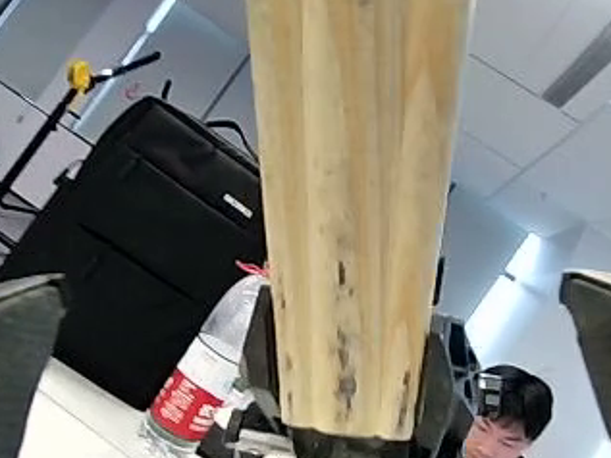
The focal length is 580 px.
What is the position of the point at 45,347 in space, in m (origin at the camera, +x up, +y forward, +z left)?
(-0.018, 0.092, 0.040)

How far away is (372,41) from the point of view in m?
0.128

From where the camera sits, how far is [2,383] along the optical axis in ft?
0.262

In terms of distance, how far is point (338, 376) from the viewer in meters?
0.181

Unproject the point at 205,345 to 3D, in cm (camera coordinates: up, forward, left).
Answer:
(-14.5, 72.6, 12.3)

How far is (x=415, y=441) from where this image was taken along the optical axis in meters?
0.218

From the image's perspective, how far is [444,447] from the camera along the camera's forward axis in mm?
235

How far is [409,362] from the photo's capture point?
0.584ft

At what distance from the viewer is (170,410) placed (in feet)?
2.333

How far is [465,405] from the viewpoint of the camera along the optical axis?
222 millimetres

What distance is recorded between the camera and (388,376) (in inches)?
7.10
